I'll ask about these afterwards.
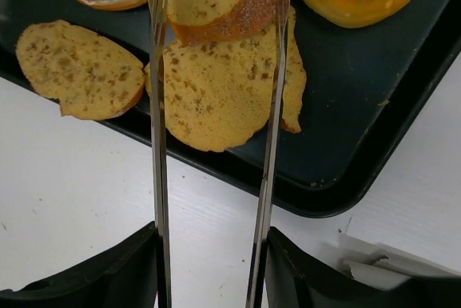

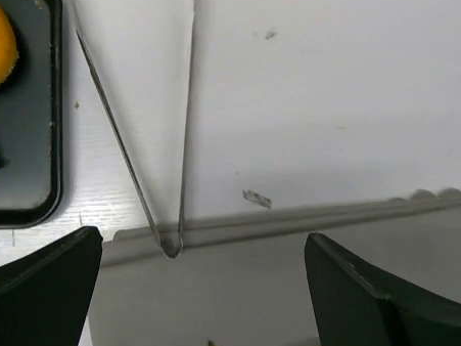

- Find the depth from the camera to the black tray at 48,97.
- 38.0 cm
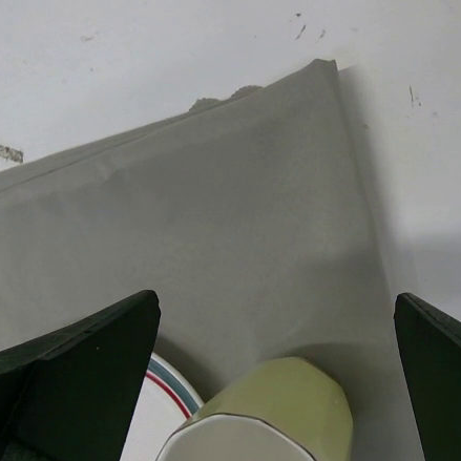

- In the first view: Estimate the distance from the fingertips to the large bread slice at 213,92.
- 11.0 cm
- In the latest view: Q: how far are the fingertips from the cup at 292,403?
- 6.9 cm
